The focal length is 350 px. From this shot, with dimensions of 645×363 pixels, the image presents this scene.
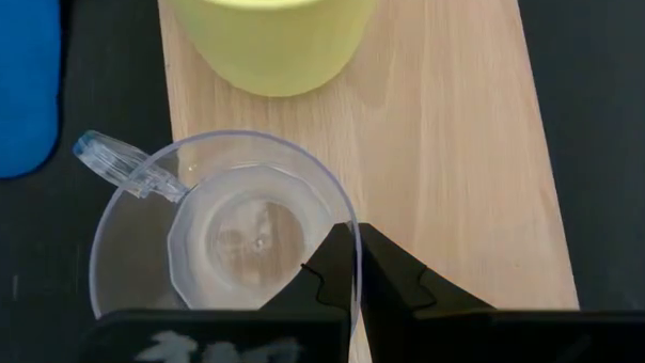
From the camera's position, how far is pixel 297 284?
0.216 ft

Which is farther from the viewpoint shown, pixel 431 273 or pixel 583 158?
pixel 583 158

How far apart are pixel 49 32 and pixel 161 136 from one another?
100 mm

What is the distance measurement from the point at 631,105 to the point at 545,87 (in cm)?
7.0

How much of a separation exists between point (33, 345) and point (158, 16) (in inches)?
8.71

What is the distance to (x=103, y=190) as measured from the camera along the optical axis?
21.4cm

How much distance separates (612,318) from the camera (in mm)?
34

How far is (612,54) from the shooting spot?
0.880 feet

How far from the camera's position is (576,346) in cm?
3.5

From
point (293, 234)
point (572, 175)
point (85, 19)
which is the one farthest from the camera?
point (572, 175)

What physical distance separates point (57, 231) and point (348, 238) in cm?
20.8

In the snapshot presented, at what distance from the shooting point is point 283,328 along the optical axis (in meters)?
0.034

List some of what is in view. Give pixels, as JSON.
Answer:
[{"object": "clear cup", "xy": [226, 239]}, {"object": "board", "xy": [457, 124]}, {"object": "yellow mug", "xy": [269, 33]}]

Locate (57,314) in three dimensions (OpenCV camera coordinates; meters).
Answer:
(-0.160, 0.080, 0.203)

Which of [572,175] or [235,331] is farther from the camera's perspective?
[572,175]

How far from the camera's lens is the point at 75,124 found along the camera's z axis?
21.8 cm

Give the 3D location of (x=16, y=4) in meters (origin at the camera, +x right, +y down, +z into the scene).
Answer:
(-0.200, -0.115, 0.218)

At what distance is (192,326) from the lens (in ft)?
0.110
